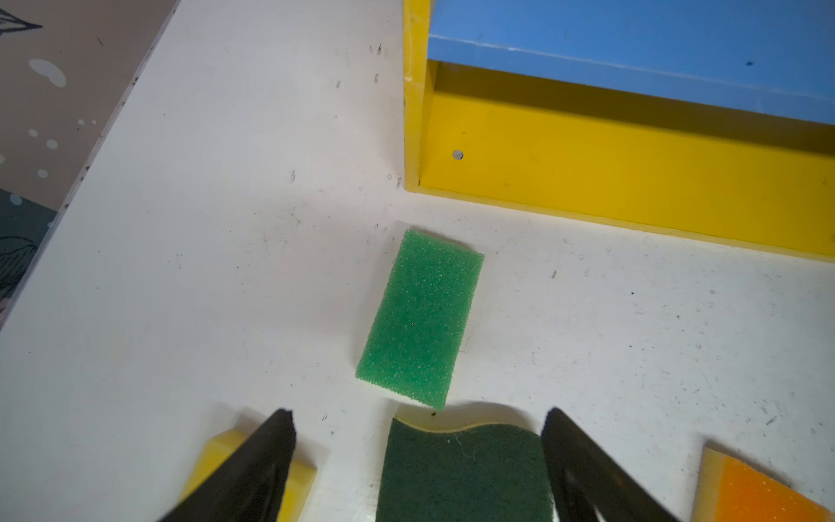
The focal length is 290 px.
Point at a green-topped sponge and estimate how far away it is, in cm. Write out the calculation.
Location: (420, 321)
Endpoints: (381, 302), (463, 331)
Size in pixels = √((463 - 381)² + (331 - 302)²) = 87 px
Actual size ≈ 6.5 cm
Depth = focal length × actual size / size in pixels = 290 × 6.5 / 87 = 21.7 cm
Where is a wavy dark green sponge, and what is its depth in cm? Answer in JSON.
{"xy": [461, 470], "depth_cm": 19.0}
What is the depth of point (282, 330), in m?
0.235
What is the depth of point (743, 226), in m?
0.260
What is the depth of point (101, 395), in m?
0.218
